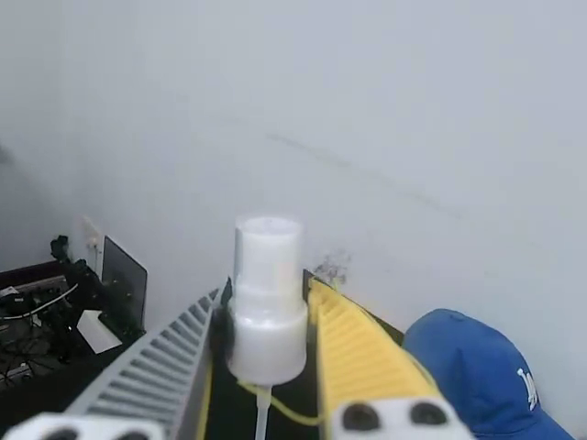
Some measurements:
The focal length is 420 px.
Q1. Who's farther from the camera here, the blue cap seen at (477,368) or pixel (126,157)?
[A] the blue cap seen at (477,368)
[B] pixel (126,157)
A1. B

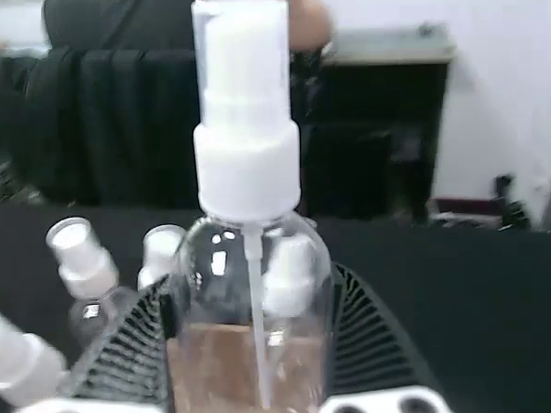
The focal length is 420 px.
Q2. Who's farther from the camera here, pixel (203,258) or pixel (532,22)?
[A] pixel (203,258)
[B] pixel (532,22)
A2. B

